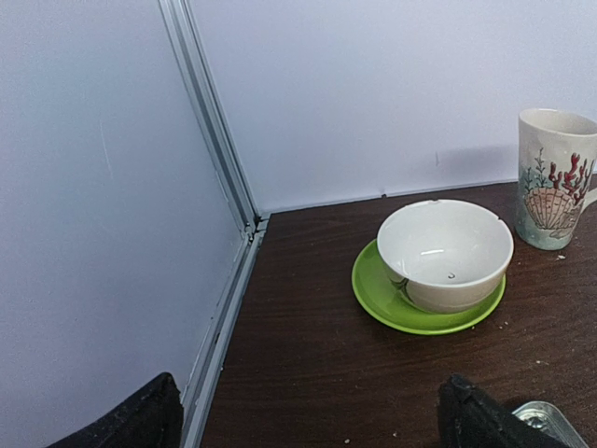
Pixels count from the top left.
1. Judged from the camera's view, is the sentence 'the shell-printed mug is not on the gripper's left' true or false?
(a) false
(b) true
b
2. On which side of the shell-printed mug, left or right as the camera sees it, should a brace go so it doesn't tip when the gripper pulls it sideways?
(a) left
(b) right
a
